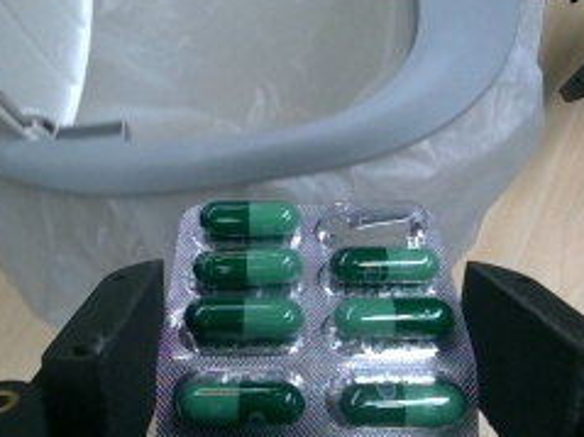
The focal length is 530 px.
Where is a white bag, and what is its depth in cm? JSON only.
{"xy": [238, 32], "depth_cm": 27.9}
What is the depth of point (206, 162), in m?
0.154
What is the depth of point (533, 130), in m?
0.177
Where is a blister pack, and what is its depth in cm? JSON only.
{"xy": [316, 374], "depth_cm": 8.6}
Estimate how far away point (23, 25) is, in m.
0.174
